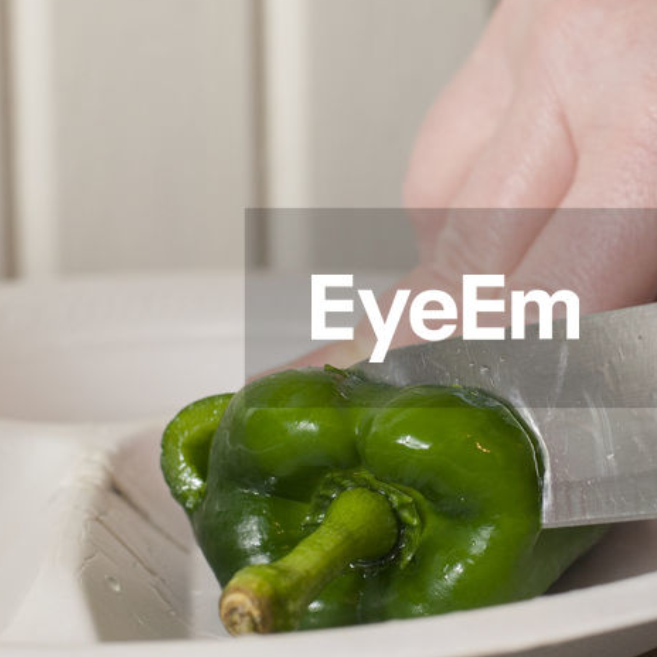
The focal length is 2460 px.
Operator: Estimate the true distance between the green bell pepper at (361, 500) and the pepper stem at (310, 564). Measure in metres. Round it. Answer in JSON.
Robot: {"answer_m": 0.03}
Operator: Distance of the green bell pepper from the lens in metres? Round it. Answer in JSON.
Robot: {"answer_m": 0.50}
Operator: Find the distance between the pepper stem and the camera. Measure in metres. Round it. Answer in JSON.
Robot: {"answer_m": 0.47}
